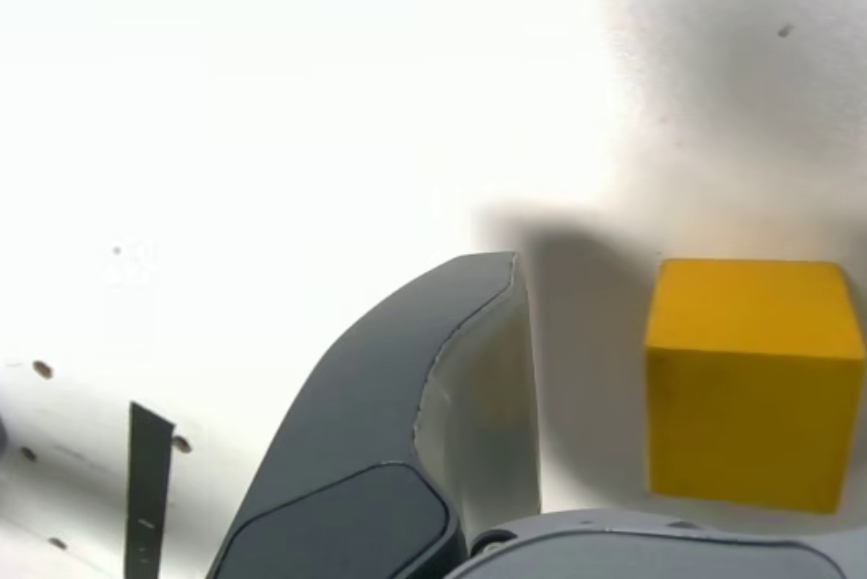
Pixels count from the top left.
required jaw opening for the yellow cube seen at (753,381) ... 3.8 cm.
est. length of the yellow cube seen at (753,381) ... 5.4 cm.
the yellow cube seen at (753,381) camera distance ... 11.7 cm.
